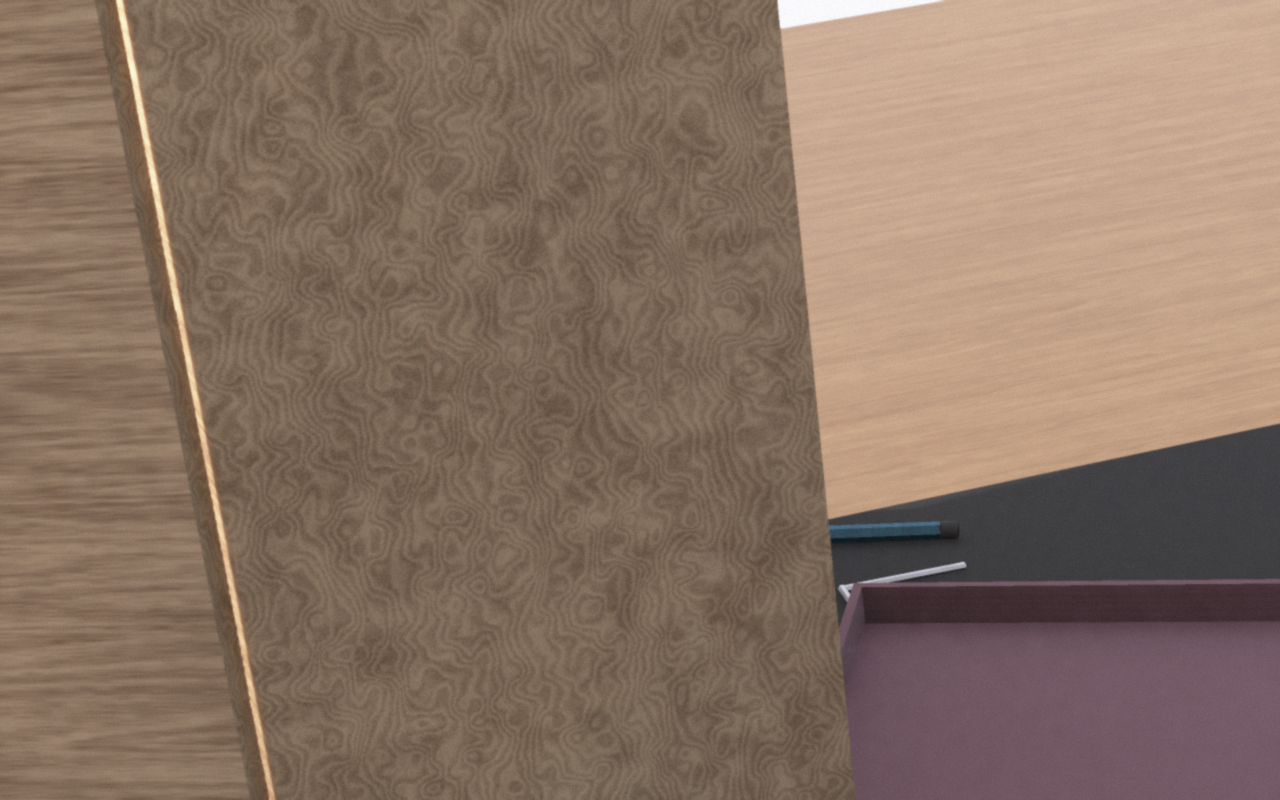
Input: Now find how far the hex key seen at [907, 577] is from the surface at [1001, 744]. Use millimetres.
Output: 176 millimetres
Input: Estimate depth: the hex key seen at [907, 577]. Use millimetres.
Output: 1213 millimetres
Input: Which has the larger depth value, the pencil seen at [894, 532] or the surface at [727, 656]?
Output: The pencil seen at [894, 532]
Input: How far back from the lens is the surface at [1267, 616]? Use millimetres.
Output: 1124 millimetres
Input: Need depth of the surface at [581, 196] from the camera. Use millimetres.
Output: 749 millimetres
